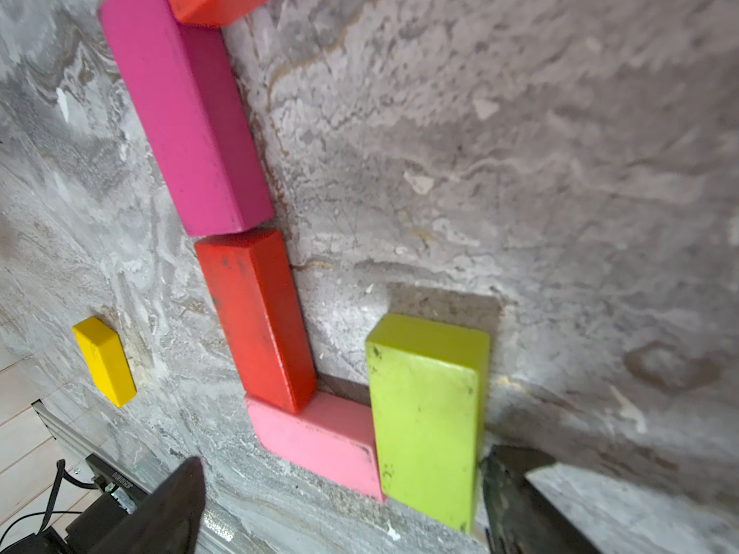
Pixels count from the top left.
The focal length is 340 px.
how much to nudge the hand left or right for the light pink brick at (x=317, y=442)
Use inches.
0.5 inches to the left

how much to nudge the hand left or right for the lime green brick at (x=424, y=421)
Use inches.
0.8 inches to the right

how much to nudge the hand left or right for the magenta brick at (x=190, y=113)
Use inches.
1.6 inches to the left

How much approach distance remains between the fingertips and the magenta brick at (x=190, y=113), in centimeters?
3.3 centimeters

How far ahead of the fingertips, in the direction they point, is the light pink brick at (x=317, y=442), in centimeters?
2.5 centimeters

